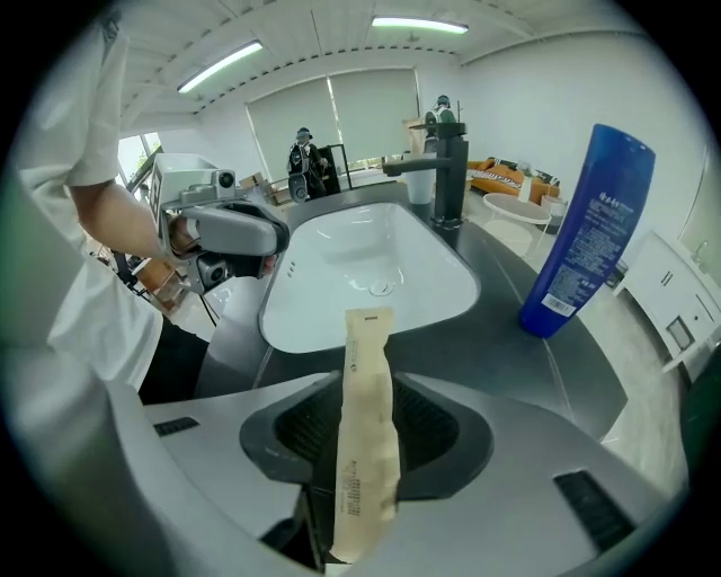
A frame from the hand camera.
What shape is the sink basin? The basin is a rectangle with rounded corners.
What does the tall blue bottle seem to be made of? Glossy plastic
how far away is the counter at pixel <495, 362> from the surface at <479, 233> 24.9 cm.
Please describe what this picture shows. A gripper holds a narrow tan packet in front of a white sink set in a dark countertop, with a blue bottle to the right, a person in white holding another device on the left, and other people further back in the room.
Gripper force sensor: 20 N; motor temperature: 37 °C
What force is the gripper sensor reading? The gripper force sensor reads 20 N.
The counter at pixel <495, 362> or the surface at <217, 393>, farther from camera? The surface at <217, 393>.
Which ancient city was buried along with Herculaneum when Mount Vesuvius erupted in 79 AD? Pompeii was buried along with Herculaneum in that eruption.
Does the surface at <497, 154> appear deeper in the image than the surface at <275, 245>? Yep.
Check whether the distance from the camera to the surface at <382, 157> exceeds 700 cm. Nope.
